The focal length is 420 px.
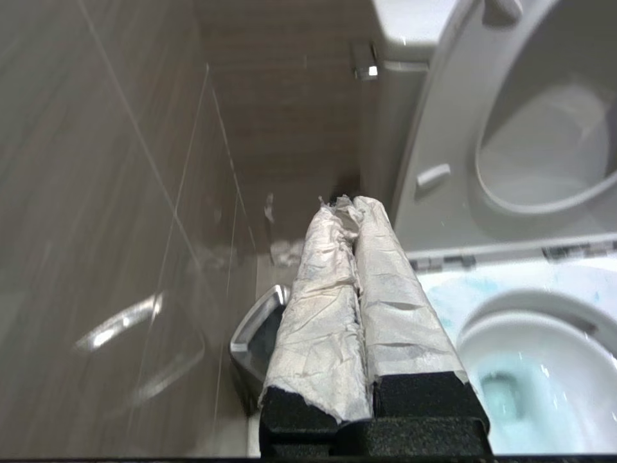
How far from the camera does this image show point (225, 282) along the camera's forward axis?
84.8 centimetres

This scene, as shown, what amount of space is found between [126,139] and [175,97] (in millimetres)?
197

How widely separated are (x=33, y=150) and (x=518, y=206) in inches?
23.40

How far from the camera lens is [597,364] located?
0.662m

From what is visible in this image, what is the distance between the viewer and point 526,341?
28.73 inches

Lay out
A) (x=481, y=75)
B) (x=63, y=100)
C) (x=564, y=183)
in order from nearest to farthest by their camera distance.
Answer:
(x=63, y=100) < (x=481, y=75) < (x=564, y=183)

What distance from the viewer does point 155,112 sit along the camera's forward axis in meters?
0.523

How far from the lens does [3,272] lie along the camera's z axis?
249 millimetres

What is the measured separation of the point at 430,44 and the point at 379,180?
0.211 m

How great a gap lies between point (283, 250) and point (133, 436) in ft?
2.722

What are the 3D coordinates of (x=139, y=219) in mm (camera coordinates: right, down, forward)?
(-184, -13, 453)

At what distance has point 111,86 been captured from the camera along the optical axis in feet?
1.341

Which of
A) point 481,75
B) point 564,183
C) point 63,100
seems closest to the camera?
point 63,100

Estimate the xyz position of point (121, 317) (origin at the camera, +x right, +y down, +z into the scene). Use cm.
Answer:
(-17.9, 8.2, 39.7)

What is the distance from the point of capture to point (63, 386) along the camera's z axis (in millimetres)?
300

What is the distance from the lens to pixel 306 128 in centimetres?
91.9

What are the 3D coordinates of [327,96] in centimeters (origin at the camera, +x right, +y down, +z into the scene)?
(4.0, -27.9, 86.2)

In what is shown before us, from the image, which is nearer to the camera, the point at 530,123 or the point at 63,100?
the point at 63,100

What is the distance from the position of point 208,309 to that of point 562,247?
59.5 cm

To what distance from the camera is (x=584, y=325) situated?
0.677 metres

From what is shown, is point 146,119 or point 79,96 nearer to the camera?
point 79,96

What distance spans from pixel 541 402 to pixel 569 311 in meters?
0.169

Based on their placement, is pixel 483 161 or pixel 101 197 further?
pixel 483 161
